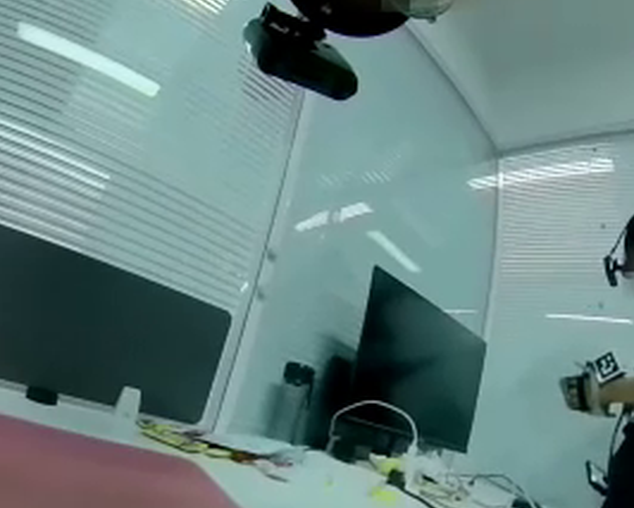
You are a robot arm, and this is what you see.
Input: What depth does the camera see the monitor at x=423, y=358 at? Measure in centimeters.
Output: 97.3 centimeters
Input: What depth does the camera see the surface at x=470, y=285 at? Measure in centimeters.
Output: 166.3 centimeters
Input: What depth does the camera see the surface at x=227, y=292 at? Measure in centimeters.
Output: 73.9 centimeters
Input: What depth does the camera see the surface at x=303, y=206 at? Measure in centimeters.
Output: 93.1 centimeters
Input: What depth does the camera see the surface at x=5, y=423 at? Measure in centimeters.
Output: 25.2 centimeters
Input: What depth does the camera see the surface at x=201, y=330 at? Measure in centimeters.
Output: 63.9 centimeters
